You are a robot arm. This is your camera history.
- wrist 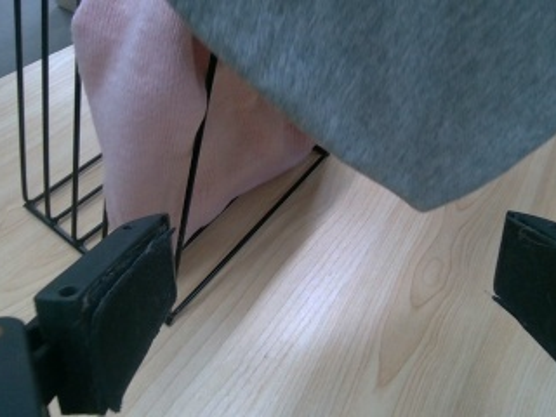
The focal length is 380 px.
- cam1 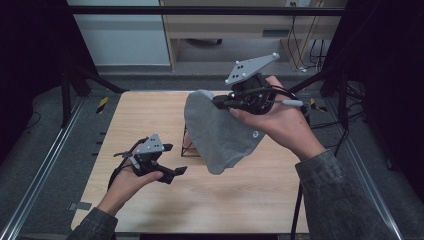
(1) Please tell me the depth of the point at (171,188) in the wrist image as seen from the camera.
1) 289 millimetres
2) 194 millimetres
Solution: 2
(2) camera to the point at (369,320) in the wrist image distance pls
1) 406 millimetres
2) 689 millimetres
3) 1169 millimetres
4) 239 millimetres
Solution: 4
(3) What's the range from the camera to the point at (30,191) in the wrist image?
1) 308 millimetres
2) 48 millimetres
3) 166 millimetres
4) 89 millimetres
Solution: 1
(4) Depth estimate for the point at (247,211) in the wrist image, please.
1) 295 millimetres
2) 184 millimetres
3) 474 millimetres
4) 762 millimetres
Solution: 1
